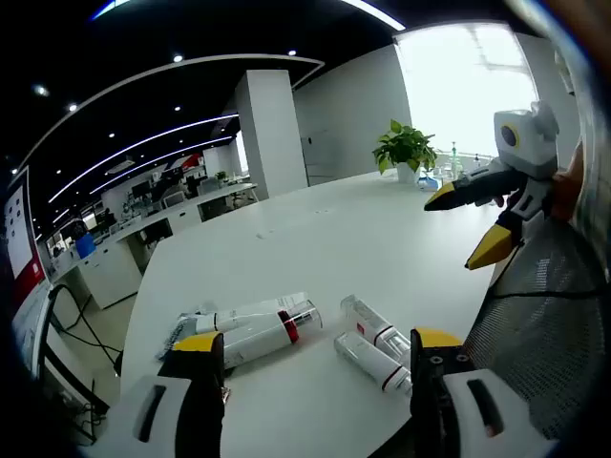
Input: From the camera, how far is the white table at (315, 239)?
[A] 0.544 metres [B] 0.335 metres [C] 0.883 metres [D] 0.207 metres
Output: A
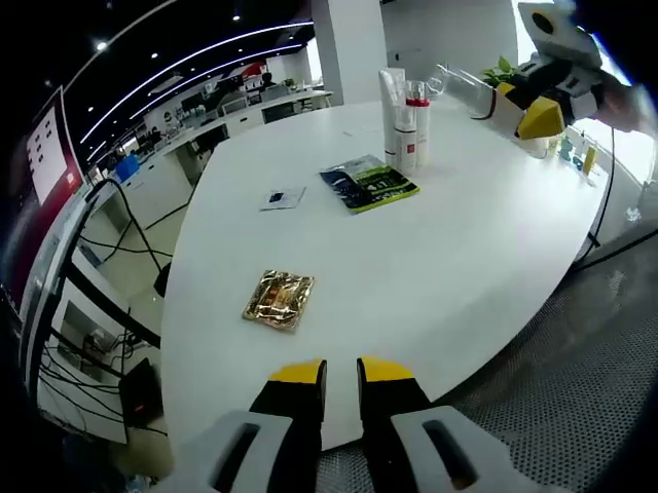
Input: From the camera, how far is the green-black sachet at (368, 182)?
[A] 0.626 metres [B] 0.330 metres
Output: B
